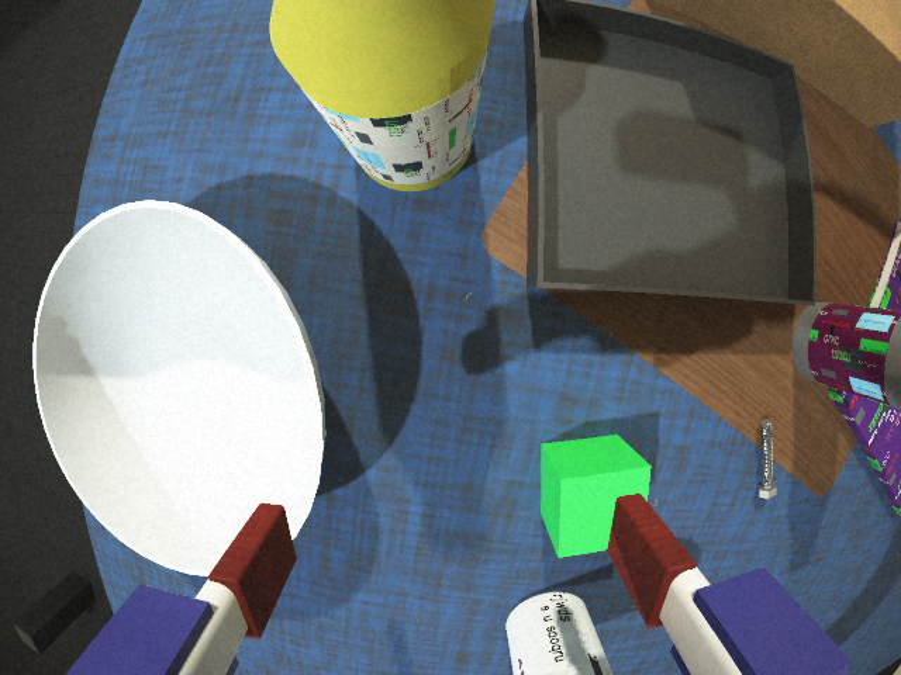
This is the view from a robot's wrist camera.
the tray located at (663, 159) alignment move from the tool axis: Right by 114mm, up by 129mm.
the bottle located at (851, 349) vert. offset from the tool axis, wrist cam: Up by 36mm.
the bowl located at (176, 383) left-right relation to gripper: Left.
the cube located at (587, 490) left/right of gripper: Right.
